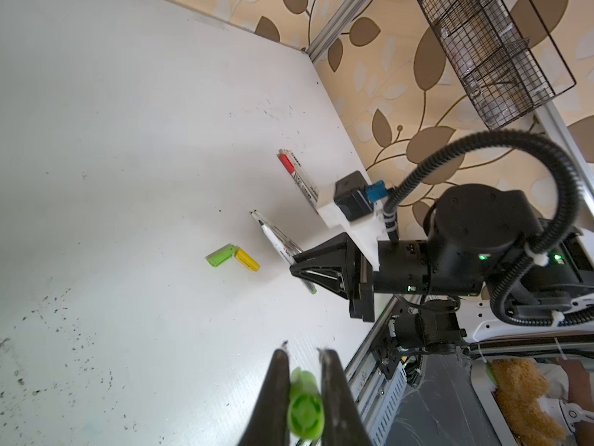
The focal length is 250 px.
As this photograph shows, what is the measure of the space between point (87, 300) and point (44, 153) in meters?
0.15

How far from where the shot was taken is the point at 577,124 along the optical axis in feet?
1.65

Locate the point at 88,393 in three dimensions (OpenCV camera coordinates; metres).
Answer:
(-0.185, 0.142, 0.229)

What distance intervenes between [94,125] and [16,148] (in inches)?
2.99

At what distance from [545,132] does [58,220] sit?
33.95 inches

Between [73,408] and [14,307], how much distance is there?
94 millimetres

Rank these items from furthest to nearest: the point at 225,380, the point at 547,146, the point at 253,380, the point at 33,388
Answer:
the point at 253,380 > the point at 225,380 > the point at 33,388 > the point at 547,146

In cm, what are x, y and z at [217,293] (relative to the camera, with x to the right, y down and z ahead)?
(-10.5, 8.7, 33.4)

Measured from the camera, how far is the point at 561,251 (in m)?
0.23

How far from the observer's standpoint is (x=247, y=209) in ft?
1.36

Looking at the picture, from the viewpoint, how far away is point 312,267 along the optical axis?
0.972 feet

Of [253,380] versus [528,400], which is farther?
[528,400]

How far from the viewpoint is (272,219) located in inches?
17.38

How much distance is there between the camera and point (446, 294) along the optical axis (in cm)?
24.9

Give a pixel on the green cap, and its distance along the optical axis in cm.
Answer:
(305, 409), 7.6 cm

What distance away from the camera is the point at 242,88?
0.52 metres

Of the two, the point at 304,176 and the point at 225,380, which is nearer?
the point at 225,380

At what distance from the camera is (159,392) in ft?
0.85
